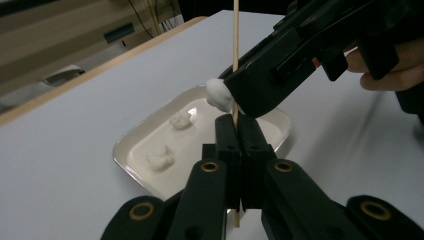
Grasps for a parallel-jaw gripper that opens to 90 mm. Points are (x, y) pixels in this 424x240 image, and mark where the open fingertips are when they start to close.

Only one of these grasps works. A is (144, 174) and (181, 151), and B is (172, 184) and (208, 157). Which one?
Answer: A

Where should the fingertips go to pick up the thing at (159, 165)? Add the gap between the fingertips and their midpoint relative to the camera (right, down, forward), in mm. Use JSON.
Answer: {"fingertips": [[156, 150], [170, 175]], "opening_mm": 41, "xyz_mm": [-52, 44, 228]}

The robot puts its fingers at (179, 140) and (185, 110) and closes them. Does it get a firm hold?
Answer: Yes

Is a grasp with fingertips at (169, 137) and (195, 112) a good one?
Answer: Yes

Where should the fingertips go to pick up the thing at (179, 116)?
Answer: [[163, 130], [201, 118]]

